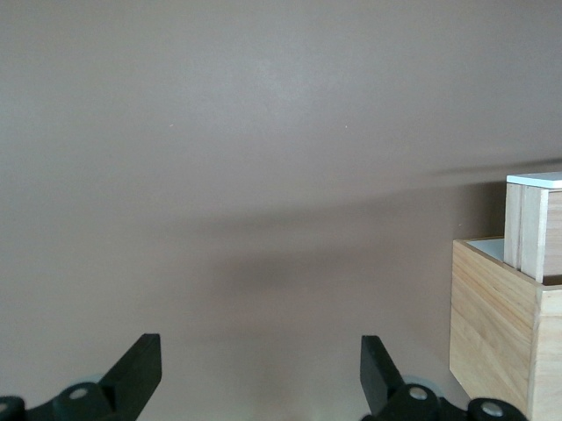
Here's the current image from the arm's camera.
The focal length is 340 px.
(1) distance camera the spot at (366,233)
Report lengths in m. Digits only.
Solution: 0.573
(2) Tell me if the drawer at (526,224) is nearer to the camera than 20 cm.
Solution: no
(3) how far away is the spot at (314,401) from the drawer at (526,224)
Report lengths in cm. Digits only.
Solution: 47.9
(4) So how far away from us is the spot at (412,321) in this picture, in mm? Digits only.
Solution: 612
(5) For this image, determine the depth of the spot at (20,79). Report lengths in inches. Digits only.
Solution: 20.1
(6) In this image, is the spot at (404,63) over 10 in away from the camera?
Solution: yes
